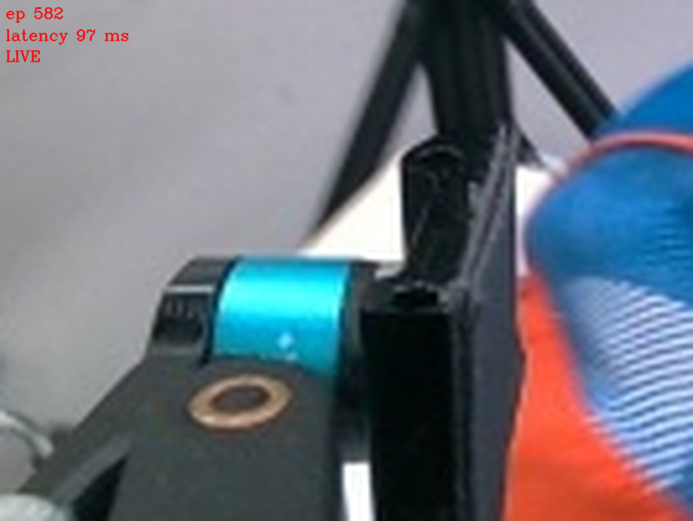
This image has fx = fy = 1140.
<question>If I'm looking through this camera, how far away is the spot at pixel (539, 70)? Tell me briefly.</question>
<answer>Estimated at 1.34 m.</answer>
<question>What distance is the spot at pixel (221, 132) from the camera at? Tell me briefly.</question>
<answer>1.65 m or so.</answer>
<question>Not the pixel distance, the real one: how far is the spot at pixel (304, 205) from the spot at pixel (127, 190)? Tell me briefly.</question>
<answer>That's roughly 0.25 m.</answer>
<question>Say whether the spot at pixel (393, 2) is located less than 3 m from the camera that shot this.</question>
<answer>yes</answer>
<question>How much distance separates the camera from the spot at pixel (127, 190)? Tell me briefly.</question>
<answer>1.59 m from the camera.</answer>
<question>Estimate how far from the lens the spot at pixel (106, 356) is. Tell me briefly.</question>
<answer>It's 1.38 m away.</answer>
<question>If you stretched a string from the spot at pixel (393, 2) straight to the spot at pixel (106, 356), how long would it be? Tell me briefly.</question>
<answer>That's roughly 0.77 m.</answer>
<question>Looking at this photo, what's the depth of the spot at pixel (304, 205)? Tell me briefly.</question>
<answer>I'd say 1.51 m.</answer>
